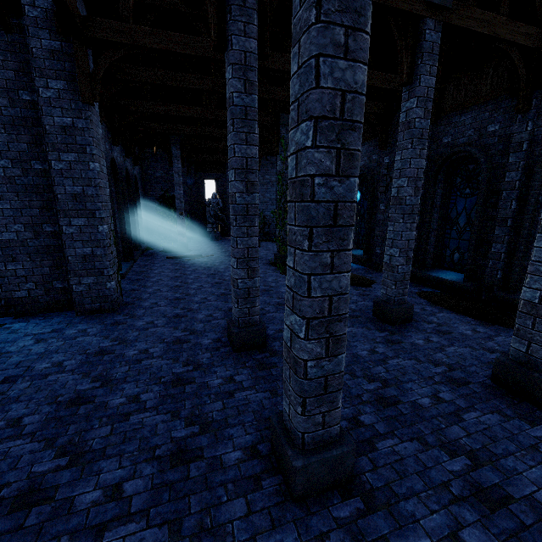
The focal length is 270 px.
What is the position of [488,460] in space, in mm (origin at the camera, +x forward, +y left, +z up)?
(3231, -2584, -2252)

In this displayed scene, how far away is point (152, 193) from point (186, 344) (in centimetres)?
1855

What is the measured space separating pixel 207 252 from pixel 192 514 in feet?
52.1

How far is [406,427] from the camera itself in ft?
12.2

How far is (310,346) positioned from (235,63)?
4669mm

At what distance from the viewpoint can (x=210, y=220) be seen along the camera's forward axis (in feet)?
77.2

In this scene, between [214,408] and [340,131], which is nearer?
[340,131]

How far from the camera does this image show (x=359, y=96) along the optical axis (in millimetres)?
2105

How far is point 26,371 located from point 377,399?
6117mm

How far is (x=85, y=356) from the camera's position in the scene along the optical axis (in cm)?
540

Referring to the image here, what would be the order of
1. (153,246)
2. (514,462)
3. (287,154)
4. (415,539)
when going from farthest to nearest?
(153,246) → (287,154) → (514,462) → (415,539)

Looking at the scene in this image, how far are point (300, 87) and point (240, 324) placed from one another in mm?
4338

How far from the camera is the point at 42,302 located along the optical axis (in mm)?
7483

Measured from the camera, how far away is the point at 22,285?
23.8 ft

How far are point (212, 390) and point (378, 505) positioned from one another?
106 inches

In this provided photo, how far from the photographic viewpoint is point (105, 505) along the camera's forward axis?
2.72 metres

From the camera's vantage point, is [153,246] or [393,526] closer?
[393,526]

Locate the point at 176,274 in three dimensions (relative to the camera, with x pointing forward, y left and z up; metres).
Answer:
(11.97, 4.16, -0.15)

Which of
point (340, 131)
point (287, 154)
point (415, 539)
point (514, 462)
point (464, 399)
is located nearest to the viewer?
point (340, 131)

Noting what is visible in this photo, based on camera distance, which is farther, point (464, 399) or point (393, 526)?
point (464, 399)

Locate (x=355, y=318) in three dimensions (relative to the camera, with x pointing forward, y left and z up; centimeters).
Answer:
(732, -228, -128)

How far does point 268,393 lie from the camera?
4.37 meters

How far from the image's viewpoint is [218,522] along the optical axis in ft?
8.47
